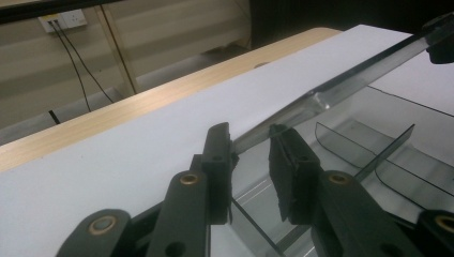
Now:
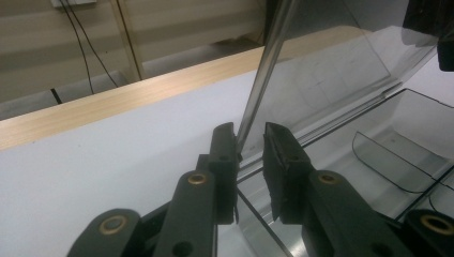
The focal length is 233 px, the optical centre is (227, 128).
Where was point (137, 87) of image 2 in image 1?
[132, 100]
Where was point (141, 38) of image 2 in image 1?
[133, 54]
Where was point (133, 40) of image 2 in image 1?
[125, 56]
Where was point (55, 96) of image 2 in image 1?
[53, 118]
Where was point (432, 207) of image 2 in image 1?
[378, 179]
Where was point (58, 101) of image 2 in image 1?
[56, 121]
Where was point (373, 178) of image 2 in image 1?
[333, 160]
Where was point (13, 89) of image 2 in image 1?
[13, 114]
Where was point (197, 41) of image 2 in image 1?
[187, 52]
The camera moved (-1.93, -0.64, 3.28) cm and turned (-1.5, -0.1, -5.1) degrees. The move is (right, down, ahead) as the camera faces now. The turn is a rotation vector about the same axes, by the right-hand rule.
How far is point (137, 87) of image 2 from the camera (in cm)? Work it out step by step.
Match in image 1: (132, 100)
Lens distortion: small
Corrected for the turn = (132, 100) rotated by (1.5, 0.1, 5.1) degrees = (135, 85)
Parallax in x = 135 - 137 = -2 px, too small to triangulate
Depth ≈ 34.4 cm
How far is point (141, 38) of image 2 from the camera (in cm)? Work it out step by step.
Match in image 1: (133, 54)
Lens distortion: small
Corrected for the turn = (133, 54) rotated by (1.5, 0.1, 5.1) degrees = (140, 39)
Parallax in x = 140 - 141 = -1 px, too small to triangulate
Depth ≈ 125.5 cm
